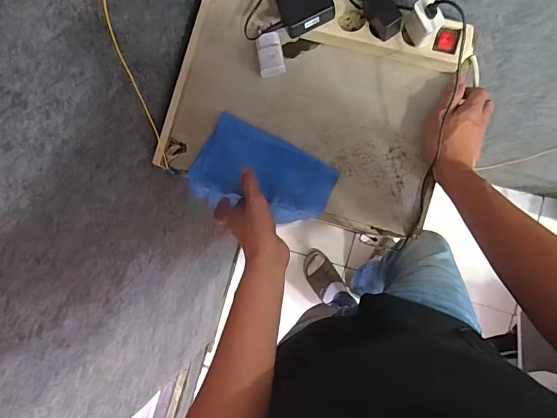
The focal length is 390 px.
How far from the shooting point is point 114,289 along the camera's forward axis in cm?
60.1

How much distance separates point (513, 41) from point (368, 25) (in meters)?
0.209

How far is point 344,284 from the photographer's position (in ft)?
4.487

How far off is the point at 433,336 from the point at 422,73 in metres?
0.364

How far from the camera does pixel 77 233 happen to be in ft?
1.538

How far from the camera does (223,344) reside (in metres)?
0.418

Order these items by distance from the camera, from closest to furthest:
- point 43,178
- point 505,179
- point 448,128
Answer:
point 43,178 < point 448,128 < point 505,179

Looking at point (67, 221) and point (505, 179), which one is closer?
point (67, 221)

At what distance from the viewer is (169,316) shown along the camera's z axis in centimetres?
89.6

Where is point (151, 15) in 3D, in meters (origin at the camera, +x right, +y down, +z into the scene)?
(-0.161, -0.246, 0.495)

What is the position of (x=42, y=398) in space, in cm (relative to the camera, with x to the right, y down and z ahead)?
(-30.0, 24.1, 49.4)

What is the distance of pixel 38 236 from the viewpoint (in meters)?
0.408

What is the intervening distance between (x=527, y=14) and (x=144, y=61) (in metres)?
0.485

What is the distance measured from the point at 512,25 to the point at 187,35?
45.1 centimetres

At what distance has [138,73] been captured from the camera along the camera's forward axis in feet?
1.621

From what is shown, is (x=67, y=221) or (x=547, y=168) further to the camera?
(x=547, y=168)

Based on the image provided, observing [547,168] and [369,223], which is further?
[547,168]

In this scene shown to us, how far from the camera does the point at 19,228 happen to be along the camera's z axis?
379 millimetres

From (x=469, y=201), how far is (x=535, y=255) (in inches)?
3.69

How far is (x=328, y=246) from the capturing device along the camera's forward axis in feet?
4.637

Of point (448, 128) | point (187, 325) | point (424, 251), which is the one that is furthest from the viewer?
point (187, 325)

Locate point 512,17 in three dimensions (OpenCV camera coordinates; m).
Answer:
(0.298, -0.244, 0.494)

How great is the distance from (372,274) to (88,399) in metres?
0.762
